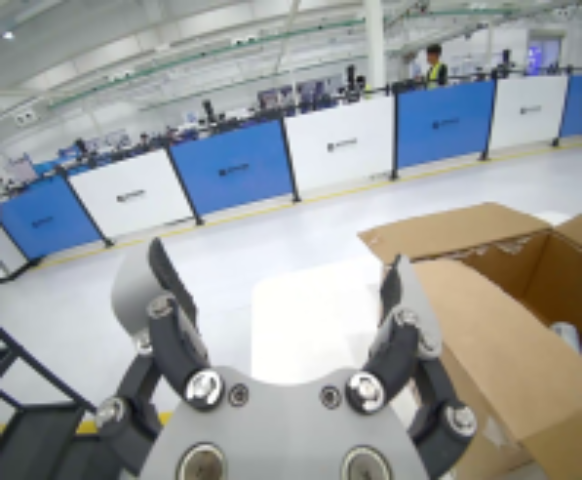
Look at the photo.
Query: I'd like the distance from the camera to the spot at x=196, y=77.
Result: around 5.92 m
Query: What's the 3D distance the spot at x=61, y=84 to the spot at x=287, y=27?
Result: around 6.43 m
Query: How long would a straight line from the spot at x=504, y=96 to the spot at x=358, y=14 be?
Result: around 5.55 m
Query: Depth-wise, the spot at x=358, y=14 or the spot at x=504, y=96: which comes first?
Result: the spot at x=504, y=96
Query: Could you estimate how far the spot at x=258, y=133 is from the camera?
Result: around 2.61 m
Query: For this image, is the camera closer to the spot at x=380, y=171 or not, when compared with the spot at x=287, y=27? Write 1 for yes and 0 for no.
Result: 1
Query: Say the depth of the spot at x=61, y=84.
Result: around 5.40 m
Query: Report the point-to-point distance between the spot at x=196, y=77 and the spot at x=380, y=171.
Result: around 6.08 m
